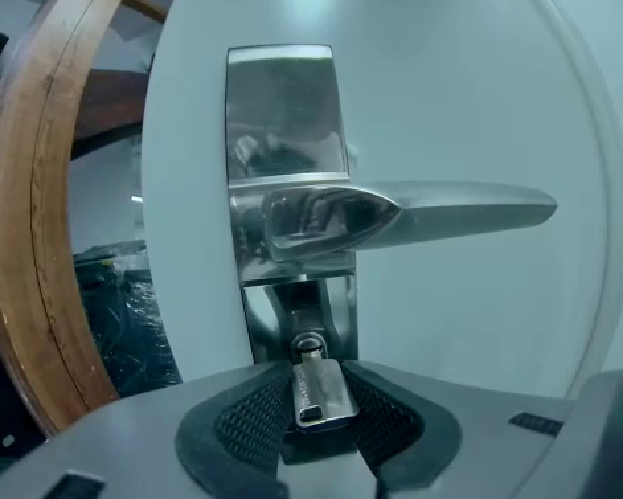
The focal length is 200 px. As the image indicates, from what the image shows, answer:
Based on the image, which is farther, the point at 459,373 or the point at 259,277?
the point at 459,373

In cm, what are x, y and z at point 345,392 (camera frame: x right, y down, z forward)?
(1.8, 7.2, 8.6)

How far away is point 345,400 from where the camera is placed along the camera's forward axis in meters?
0.082

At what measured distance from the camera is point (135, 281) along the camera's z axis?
9.5 centimetres

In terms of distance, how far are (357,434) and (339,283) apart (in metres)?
0.085

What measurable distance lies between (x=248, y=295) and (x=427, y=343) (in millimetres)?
128

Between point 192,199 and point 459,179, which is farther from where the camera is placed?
point 459,179

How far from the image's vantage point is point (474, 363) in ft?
0.437

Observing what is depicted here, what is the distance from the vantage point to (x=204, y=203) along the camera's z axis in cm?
9.6

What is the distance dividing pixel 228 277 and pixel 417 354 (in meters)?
0.137

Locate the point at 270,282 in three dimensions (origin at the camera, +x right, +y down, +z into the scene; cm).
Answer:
(-2.3, 1.8, 10.8)

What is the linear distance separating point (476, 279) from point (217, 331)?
183 mm

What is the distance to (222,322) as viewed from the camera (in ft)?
0.332

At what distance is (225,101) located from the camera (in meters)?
0.090

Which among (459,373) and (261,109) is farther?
(459,373)

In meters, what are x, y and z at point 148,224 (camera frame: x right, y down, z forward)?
(-0.090, -0.015, 0.093)

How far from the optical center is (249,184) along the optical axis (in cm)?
9.3

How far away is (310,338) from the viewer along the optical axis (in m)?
0.114

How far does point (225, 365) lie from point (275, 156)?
0.121 meters

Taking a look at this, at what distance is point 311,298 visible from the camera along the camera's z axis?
11.7 centimetres
